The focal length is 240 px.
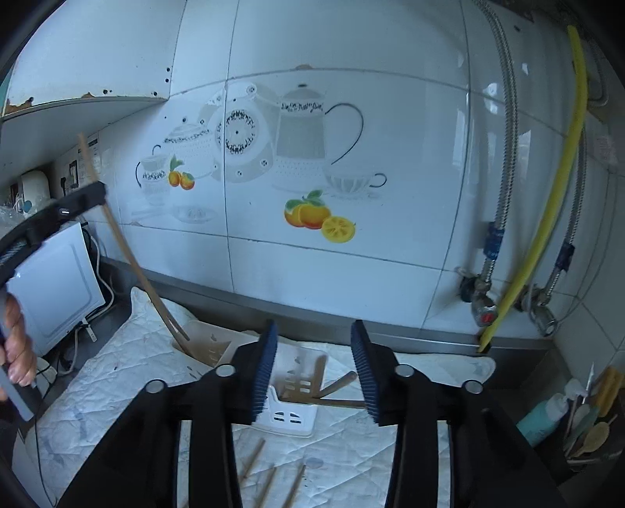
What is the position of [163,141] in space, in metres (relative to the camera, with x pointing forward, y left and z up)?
(0.321, 0.259, 0.218)

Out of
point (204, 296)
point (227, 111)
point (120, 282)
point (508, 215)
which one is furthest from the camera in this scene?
point (120, 282)

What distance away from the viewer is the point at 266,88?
10.03 inches

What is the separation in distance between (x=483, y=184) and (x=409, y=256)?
0.477 ft

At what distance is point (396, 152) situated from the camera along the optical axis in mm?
257

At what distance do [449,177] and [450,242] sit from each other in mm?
87

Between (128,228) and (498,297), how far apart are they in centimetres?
74.6

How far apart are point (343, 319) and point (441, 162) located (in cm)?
27.4

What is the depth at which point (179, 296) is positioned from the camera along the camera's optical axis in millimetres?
434

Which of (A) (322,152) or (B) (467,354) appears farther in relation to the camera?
(B) (467,354)

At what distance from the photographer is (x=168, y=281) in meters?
0.44

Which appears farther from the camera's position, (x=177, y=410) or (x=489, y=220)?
(x=489, y=220)

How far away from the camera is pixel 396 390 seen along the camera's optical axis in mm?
72

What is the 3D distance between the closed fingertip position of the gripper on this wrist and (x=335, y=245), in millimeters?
216

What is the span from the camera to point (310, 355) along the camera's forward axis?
27.8cm

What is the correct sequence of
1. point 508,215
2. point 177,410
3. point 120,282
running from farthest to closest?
point 120,282, point 508,215, point 177,410

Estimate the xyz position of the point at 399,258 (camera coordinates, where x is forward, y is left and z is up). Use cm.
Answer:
(31.5, -12.1, 1.1)

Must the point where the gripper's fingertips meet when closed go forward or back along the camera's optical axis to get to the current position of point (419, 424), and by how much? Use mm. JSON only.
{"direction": "back", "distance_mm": 77}

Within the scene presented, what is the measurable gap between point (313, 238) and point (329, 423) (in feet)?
0.93

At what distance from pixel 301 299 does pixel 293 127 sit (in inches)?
10.22

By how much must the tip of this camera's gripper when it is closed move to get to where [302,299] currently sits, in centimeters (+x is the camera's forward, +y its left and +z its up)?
(25.9, 1.5, -1.9)

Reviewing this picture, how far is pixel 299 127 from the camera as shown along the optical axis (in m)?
0.27

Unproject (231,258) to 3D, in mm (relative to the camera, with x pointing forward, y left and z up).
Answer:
(389, 135, 12)

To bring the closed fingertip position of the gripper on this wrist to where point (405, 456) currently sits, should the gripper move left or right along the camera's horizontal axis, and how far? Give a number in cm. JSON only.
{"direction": "right", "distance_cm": 2.3}

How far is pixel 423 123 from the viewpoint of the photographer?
0.23 meters

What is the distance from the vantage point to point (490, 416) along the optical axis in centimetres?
4.9
